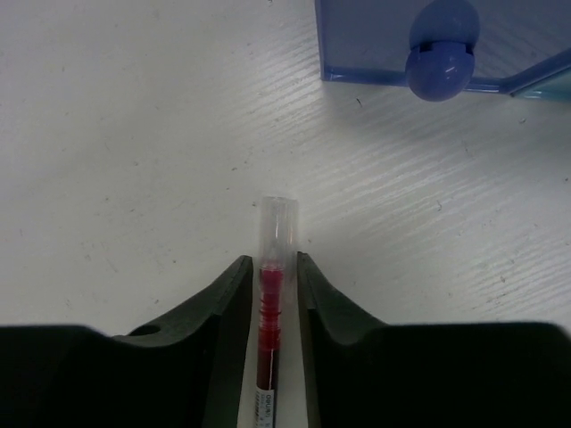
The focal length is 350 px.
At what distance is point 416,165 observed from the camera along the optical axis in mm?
140

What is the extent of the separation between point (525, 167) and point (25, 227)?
0.714ft

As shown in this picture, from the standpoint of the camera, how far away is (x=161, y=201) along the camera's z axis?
0.504 feet

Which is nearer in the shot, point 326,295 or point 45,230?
point 326,295

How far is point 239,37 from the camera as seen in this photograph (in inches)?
5.57

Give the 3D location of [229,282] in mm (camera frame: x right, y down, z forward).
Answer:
(-18, 21, 112)

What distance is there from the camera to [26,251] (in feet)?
0.538

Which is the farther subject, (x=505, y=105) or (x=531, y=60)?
(x=505, y=105)

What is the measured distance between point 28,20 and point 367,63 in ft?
0.477

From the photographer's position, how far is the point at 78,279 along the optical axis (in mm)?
163

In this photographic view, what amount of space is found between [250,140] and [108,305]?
10.1 centimetres

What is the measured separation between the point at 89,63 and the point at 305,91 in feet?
0.308

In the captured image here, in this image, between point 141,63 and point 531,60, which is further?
point 141,63

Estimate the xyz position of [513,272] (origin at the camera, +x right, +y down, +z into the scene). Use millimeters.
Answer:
(91, 23, 141)

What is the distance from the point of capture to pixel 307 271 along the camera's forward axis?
0.121 metres

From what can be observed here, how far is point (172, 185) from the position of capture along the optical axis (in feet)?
0.500

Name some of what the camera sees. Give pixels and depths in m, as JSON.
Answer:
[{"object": "round blue knob", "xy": [442, 53], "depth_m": 0.096}, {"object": "two-compartment box", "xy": [384, 37], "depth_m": 0.093}, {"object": "red pen", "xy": [272, 304], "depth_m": 0.146}]

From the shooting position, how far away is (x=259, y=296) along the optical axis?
0.502 feet
